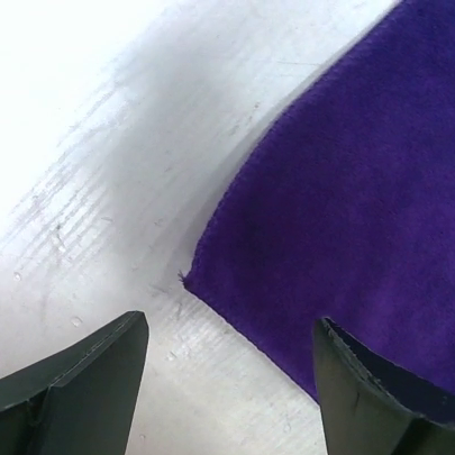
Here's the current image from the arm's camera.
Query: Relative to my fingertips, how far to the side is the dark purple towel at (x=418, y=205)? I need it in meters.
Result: right by 0.08 metres
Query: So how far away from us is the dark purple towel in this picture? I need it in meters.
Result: 0.19 metres
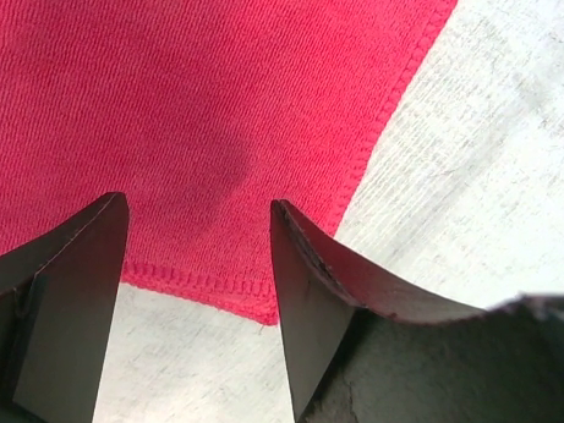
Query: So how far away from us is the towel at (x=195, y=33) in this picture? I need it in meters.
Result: 0.15 metres
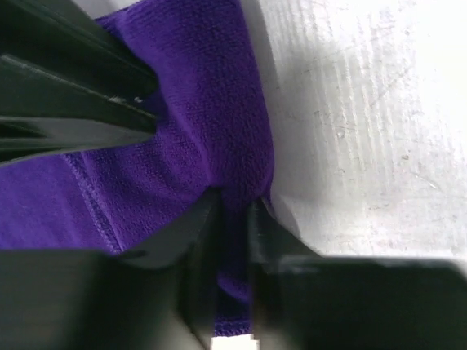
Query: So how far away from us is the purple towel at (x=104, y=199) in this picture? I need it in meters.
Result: 0.17 metres
